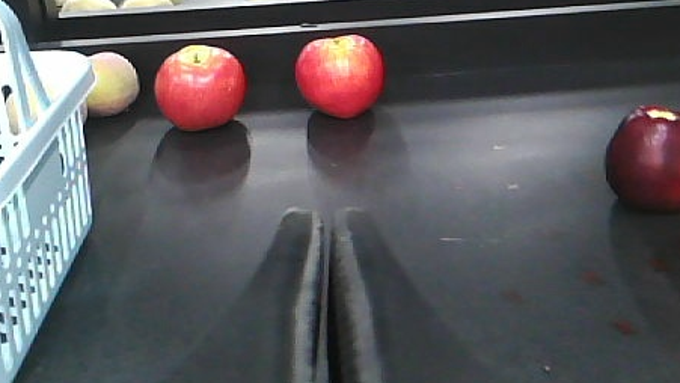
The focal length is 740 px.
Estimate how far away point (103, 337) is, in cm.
51.4
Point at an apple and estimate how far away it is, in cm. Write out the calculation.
Pixel: (199, 80)
Endpoints: (156, 95), (245, 77)
Size in the image = √((245 − 156)² + (95 − 77)²) = 91 px
Physical size ≈ 9.6 cm
Depth = focal length × physical size / size in the image = 740 × 9.6 / 91 = 78.1 cm
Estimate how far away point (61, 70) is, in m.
0.615
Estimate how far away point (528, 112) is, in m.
0.810
